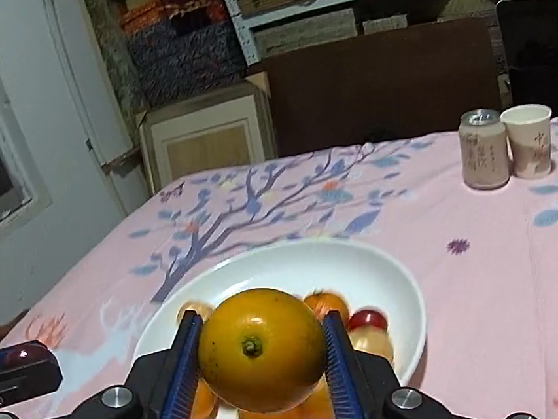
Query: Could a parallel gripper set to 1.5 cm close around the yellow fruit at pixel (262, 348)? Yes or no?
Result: No
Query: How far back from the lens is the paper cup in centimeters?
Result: 40.5 cm
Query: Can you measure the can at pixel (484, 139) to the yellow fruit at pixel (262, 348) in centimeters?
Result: 45.1 cm
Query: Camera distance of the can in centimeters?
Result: 43.3 cm
